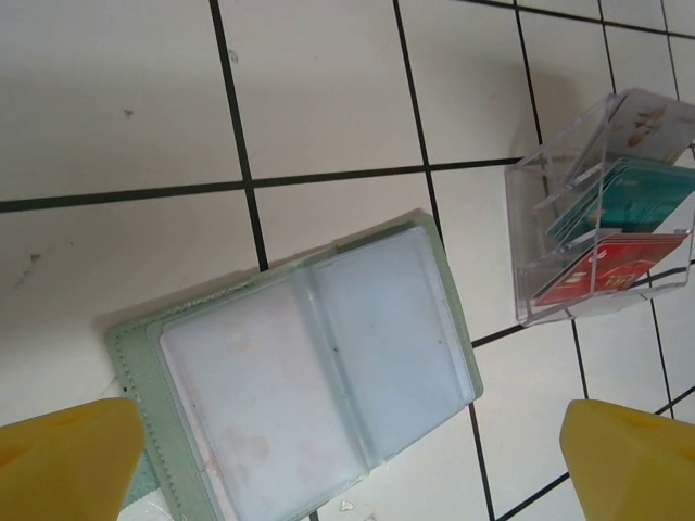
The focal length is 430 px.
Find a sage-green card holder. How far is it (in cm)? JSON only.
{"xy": [278, 384], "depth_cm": 17.8}
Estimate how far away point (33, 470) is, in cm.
6.5
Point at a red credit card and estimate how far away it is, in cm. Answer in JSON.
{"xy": [626, 255], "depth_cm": 23.6}
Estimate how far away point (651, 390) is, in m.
0.319
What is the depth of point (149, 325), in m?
0.159
